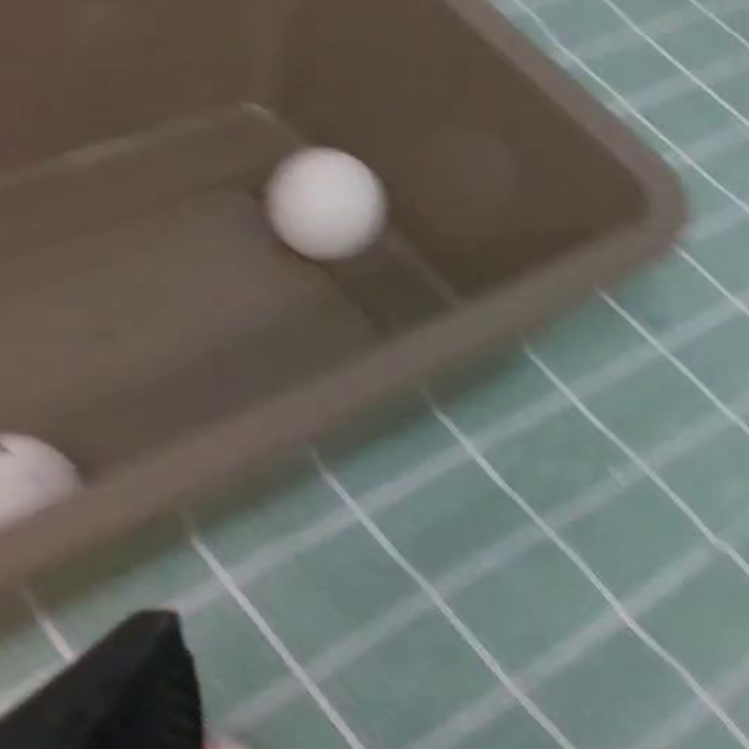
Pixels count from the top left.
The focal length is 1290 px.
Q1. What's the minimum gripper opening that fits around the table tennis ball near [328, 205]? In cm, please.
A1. Width-wise, the table tennis ball near [328, 205] comes in at 4.3 centimeters.

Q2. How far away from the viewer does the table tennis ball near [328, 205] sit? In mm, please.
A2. The table tennis ball near [328, 205] has a depth from the camera of 453 millimeters.

